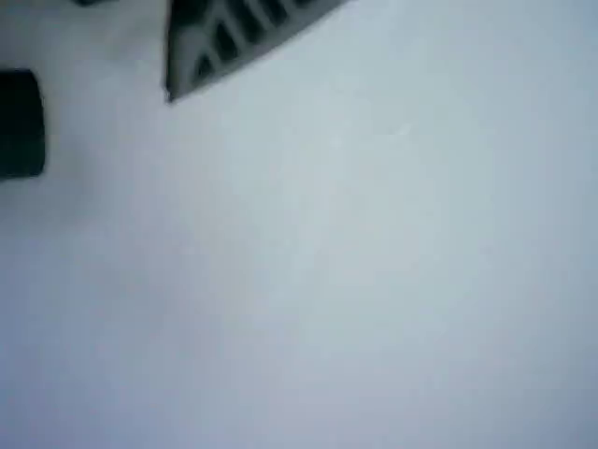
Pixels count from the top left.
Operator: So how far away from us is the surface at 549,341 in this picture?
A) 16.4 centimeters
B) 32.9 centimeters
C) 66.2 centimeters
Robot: A
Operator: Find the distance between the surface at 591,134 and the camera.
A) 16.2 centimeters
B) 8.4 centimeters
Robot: A
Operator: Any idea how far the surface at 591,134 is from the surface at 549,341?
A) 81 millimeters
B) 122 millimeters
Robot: A
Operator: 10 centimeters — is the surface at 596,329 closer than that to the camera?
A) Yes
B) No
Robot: B
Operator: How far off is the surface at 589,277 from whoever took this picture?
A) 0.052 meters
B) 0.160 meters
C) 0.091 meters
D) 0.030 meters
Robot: B
